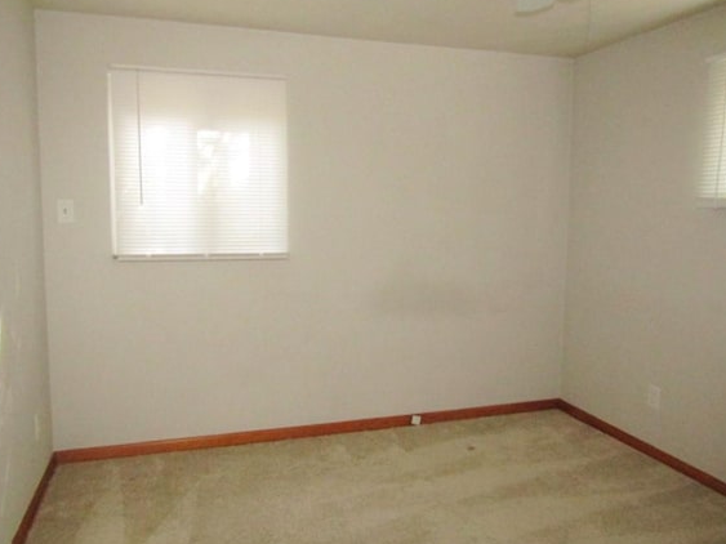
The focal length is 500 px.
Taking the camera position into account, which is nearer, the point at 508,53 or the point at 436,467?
the point at 436,467

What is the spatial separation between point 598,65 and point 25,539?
4.01m

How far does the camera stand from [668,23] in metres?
2.78

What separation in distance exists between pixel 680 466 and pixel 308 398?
2.12 meters

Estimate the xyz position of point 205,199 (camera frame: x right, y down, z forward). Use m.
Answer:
(-0.89, -0.41, 2.84)

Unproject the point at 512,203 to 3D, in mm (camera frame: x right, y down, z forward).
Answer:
(1016, -470, 3451)

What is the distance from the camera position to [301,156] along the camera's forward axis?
2.98 metres

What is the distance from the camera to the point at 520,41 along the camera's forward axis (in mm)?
3103

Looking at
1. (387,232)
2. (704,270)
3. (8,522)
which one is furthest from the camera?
(387,232)

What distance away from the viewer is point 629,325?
3119 millimetres

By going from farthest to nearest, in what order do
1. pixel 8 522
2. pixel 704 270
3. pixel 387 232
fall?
pixel 387 232, pixel 704 270, pixel 8 522

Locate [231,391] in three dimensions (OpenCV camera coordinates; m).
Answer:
(-0.79, 0.71, 3.00)

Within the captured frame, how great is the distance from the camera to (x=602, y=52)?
3.23 metres

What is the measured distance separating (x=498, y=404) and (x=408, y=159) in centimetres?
181

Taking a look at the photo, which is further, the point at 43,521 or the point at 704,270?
the point at 704,270

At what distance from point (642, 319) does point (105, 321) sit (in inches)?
122

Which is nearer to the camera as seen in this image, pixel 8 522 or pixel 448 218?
pixel 8 522

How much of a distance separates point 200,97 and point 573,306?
2787 mm

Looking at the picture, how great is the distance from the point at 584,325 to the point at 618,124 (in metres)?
1.32

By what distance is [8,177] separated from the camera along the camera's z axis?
6.78ft

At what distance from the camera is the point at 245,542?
214cm

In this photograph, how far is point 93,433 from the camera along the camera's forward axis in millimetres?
2802

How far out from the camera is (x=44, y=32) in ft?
8.31
